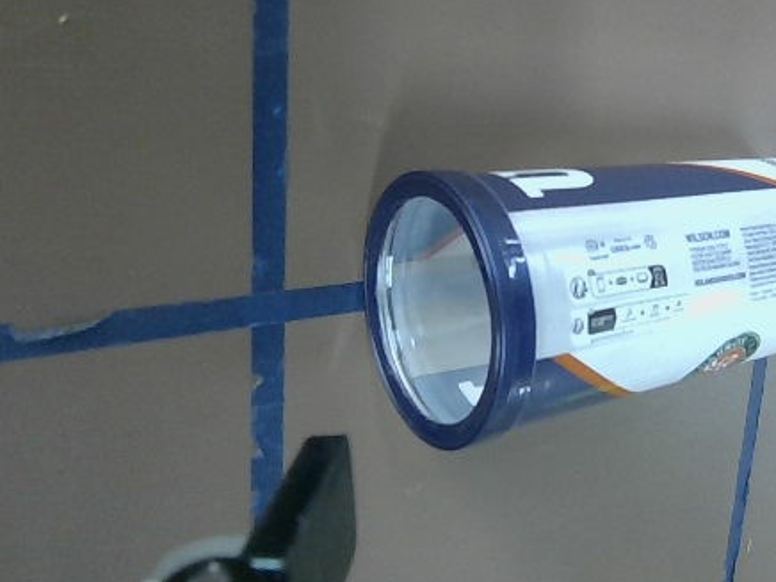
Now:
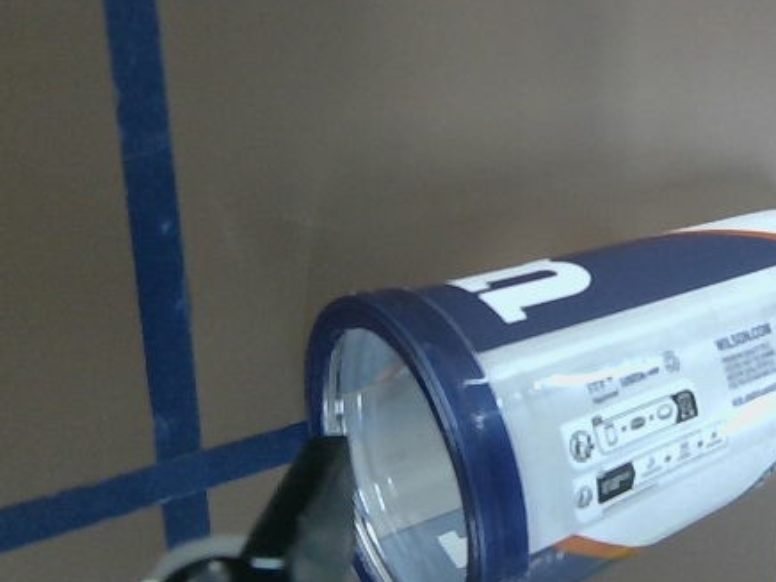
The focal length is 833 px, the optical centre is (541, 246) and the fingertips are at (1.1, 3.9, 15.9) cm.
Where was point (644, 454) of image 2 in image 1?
[624, 304]
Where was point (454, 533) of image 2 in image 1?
[469, 381]
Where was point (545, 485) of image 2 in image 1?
[550, 309]
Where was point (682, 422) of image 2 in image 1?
[655, 288]
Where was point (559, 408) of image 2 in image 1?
[565, 258]
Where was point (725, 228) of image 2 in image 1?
[702, 164]
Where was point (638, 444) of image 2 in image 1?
[620, 296]
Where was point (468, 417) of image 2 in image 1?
[500, 250]
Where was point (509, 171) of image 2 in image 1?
[536, 103]
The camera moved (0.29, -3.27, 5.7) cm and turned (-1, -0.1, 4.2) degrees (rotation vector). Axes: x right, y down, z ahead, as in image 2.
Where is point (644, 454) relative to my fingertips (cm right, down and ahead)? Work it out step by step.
In image 1: (624, 304)
Lens distortion: small
With the camera's turn undone = (624, 304) rotated by (1, 0.1, -4.2) degrees = (629, 283)
Parallax in y = 283 - 454 = -171 px
Pixels from centre = 283 - 246 = 37 px
Depth = (focal length * move down - pixels from centre * move ahead) / parallax = (833 * (-3.27) - 37 * 5.7) / (-171) = (-2723.91 - 210.9) / (-171) = -2934.81 / (-171) = 17.2 cm
Right of the camera = (x - centre x) * depth / focal length = (644 - 541) * 17.2 / 833 = 2.1 cm
Down from the camera = (y - centre y) * depth / focal length = (454 - 246) * 17.2 / 833 = 4.3 cm
From the fingertips = (right, down, depth) - fingertips = (2.1, 4.3, 17.2) - (1.1, 3.9, 15.9) = (1.0, 0.4, 1.3) cm
Between the fingers? maybe
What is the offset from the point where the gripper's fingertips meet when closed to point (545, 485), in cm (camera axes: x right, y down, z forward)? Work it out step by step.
In image 1: (550, 309)
Lens distortion: small
With the camera's turn undone = (550, 309) rotated by (1, 0.1, -4.2) degrees = (555, 294)
Parallax in y = 294 - 485 = -191 px
Pixels from centre = 294 - 246 = 48 px
Depth = (focal length * move down - pixels from centre * move ahead) / parallax = (833 * (-3.27) - 48 * 5.7) / (-191) = (-2723.91 - 273.6) / (-191) = -2997.51 / (-191) = 15.7 cm
Right of the camera = (x - centre x) * depth / focal length = (545 - 541) * 15.7 / 833 = 0.1 cm
Down from the camera = (y - centre y) * depth / focal length = (485 - 246) * 15.7 / 833 = 4.5 cm
From the fingertips = (right, down, depth) - fingertips = (0.1, 4.5, 15.7) - (1.1, 3.9, 15.9) = (-1.0, 0.6, -0.2) cm
Between the fingers? yes
